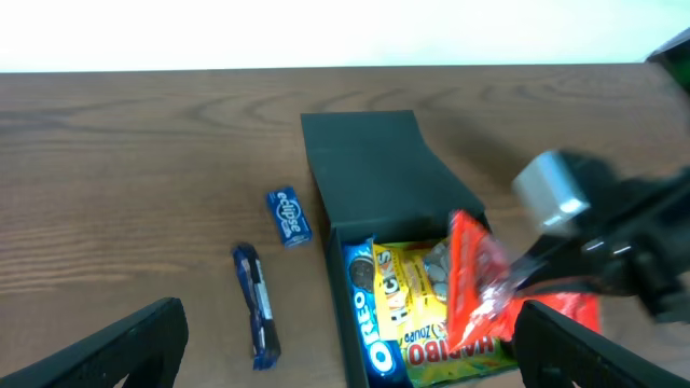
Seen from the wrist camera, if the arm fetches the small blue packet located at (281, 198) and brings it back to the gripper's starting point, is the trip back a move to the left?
No
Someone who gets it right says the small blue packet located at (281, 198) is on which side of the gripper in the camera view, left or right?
Left
